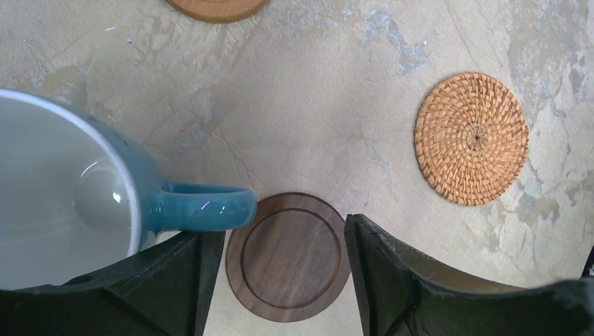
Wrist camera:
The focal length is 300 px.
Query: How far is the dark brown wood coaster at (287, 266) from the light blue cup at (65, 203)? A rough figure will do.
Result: 14 cm
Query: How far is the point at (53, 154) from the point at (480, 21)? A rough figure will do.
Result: 31 cm
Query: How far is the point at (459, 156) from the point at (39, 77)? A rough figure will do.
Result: 29 cm
